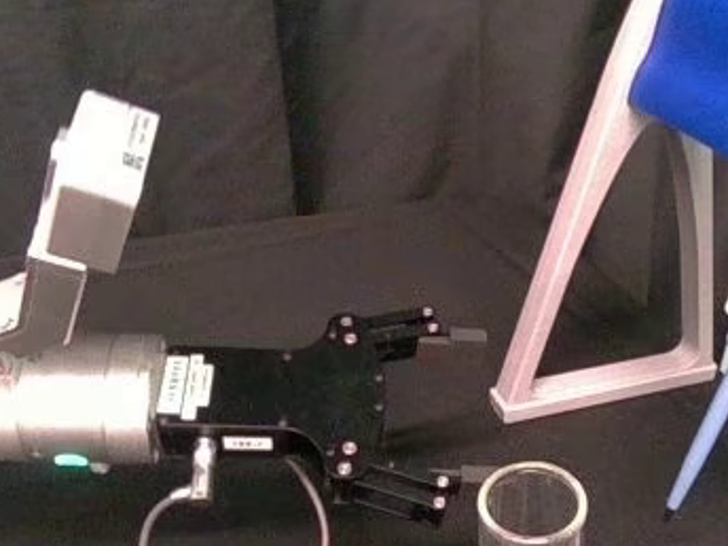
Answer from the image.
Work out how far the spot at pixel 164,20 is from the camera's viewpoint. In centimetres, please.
69.2 centimetres
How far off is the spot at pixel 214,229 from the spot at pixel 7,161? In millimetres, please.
173 millimetres
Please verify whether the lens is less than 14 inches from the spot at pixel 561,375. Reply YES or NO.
NO
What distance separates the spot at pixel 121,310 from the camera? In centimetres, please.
66.9 centimetres
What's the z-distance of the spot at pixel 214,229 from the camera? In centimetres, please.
78.4 centimetres
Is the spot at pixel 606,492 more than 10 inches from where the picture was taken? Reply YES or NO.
YES
